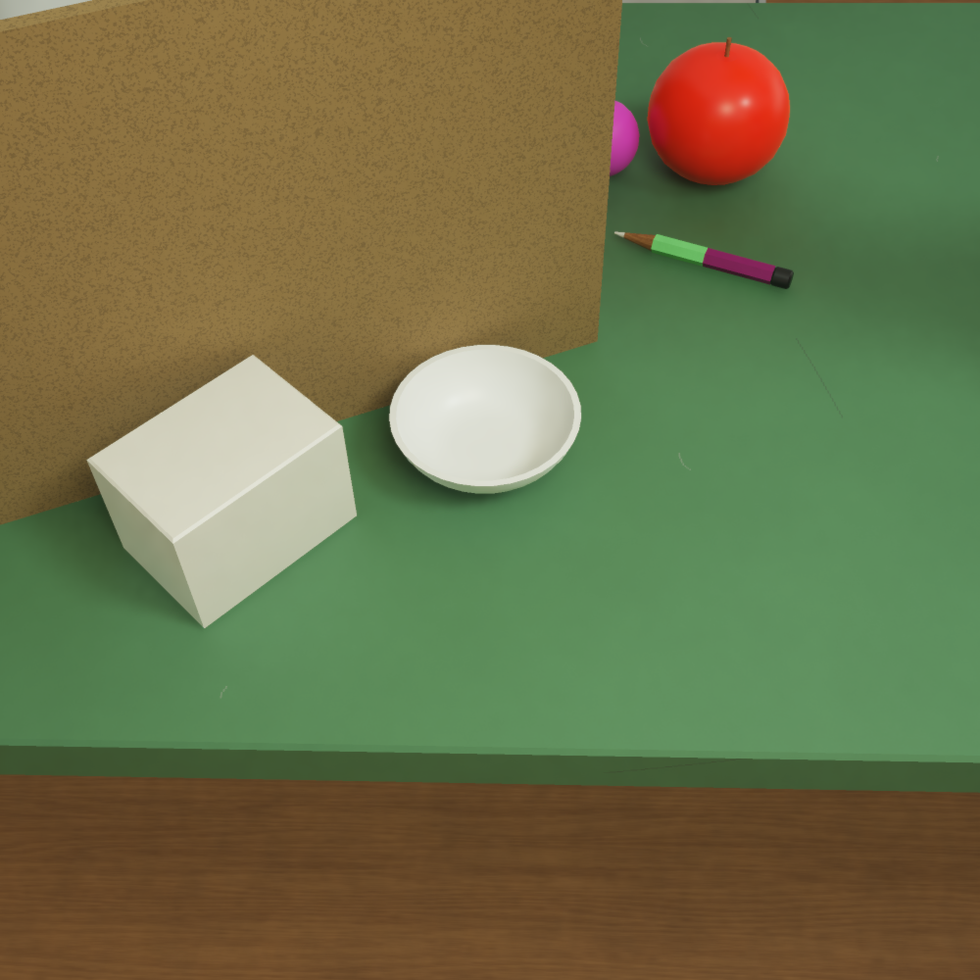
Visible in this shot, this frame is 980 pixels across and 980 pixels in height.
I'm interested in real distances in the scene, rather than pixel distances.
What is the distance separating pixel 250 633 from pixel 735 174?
361 millimetres

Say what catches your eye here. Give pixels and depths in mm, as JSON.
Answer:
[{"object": "block", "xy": [226, 487], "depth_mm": 470}, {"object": "pencil", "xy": [712, 259], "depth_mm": 631}]

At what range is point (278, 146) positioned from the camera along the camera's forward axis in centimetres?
45.3

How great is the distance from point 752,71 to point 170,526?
38.9 centimetres

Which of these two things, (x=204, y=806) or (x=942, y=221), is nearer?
(x=942, y=221)

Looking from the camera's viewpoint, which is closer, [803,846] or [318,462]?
[318,462]

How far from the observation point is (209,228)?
467mm

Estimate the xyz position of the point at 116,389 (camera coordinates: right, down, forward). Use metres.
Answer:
(-0.157, -0.042, 0.507)

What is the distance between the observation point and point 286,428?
1.605 ft

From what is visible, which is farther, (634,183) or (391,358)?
(634,183)

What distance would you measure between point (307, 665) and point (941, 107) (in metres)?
0.52

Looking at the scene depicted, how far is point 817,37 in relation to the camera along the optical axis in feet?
2.55

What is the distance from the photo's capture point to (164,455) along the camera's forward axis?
481 millimetres

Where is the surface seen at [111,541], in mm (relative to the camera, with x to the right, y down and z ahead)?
(-166, 23, 531)

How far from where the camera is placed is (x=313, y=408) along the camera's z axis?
496mm

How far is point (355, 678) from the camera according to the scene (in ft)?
1.59

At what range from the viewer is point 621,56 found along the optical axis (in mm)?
768

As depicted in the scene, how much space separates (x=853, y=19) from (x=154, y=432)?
0.56m
